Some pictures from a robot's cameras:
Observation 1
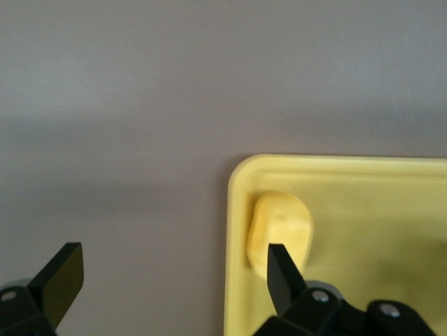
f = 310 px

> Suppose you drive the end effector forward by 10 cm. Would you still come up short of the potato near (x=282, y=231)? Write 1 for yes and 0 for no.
1
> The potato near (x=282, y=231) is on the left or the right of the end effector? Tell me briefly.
Looks like right.
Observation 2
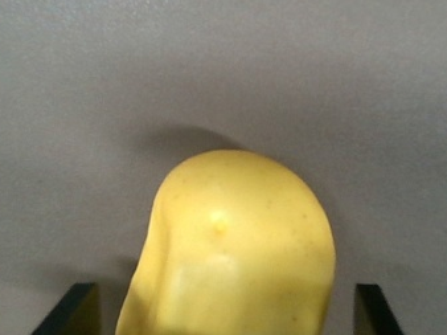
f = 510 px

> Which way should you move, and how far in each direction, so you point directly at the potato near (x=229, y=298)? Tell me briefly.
0.3 cm to the right and 2.7 cm up, roughly.
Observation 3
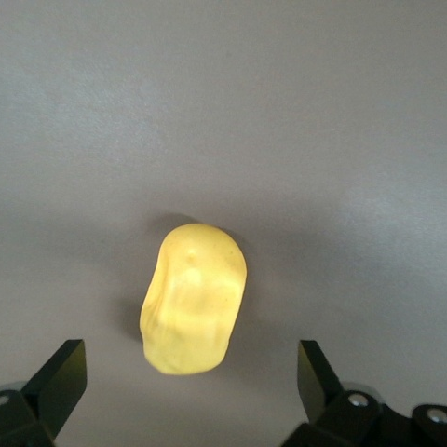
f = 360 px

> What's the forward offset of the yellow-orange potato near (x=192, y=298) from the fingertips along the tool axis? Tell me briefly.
Estimated 1.3 cm.
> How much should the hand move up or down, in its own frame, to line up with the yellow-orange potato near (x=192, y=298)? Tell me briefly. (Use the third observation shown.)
Just 2.7 cm up.
